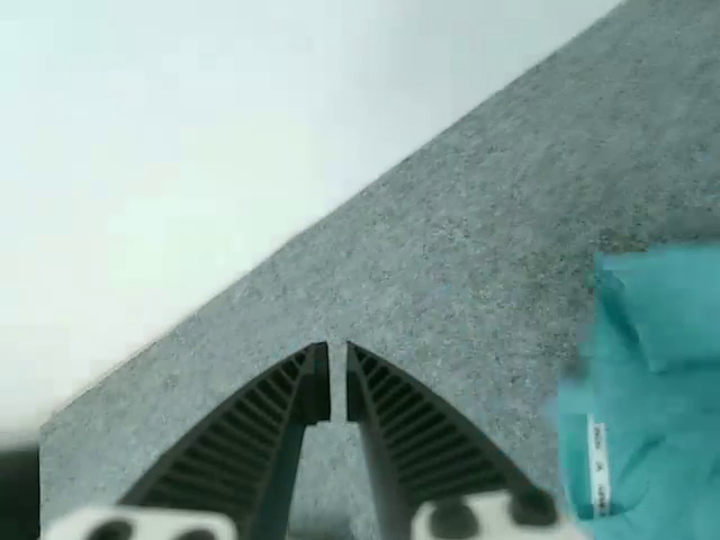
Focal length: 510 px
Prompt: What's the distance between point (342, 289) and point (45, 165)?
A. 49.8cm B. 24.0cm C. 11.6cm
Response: B.

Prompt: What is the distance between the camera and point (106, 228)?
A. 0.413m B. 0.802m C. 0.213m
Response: A.

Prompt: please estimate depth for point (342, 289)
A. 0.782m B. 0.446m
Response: B.

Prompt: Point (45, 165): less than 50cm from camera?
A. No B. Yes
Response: B.

